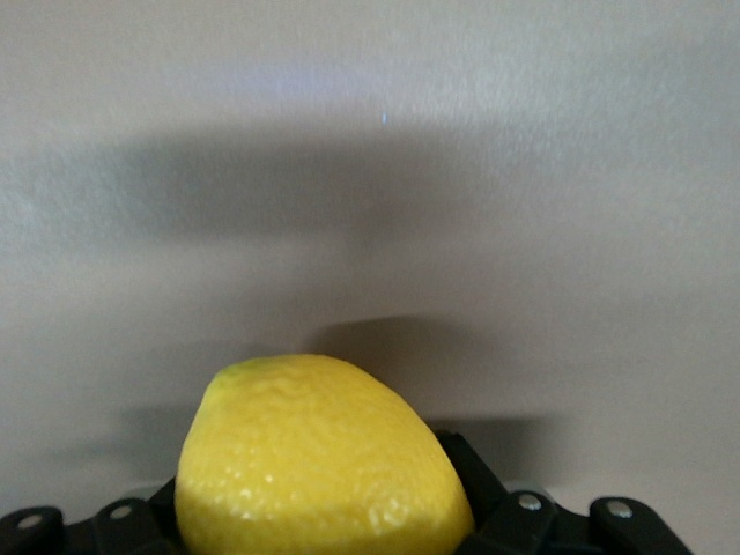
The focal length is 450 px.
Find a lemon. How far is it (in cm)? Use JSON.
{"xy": [306, 459], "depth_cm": 9.9}
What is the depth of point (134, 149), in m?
0.127
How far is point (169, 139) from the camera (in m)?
0.126
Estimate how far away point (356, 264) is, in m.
0.132
